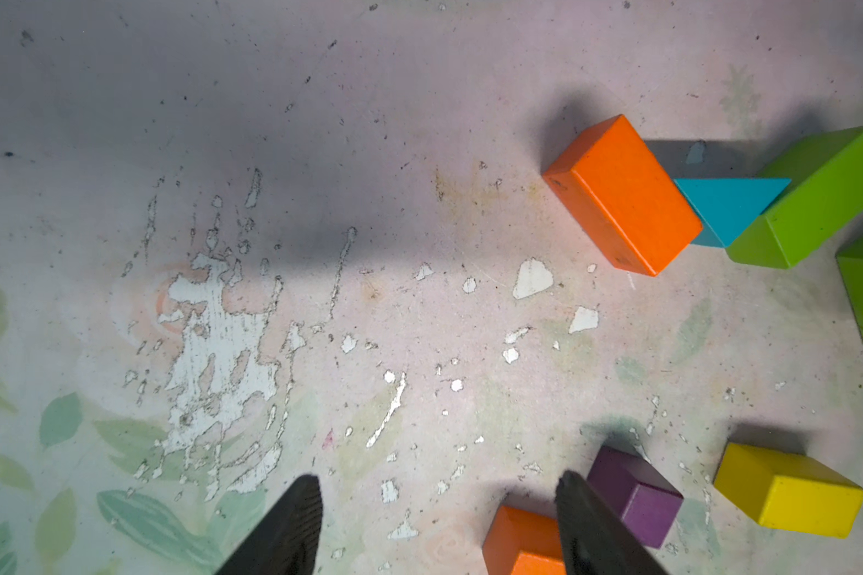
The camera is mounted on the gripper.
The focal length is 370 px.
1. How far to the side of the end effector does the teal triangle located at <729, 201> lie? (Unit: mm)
122 millimetres to the right
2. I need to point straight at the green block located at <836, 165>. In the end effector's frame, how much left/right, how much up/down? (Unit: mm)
170 millimetres to the right, 50 millimetres up
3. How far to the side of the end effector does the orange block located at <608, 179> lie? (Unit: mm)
67 millimetres to the right
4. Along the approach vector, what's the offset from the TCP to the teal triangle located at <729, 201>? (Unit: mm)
87 millimetres
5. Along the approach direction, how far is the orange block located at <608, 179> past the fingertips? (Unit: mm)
82 millimetres
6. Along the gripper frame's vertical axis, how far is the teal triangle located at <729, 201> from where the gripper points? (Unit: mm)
38 millimetres up
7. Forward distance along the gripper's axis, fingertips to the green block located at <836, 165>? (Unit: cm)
9.6 centimetres
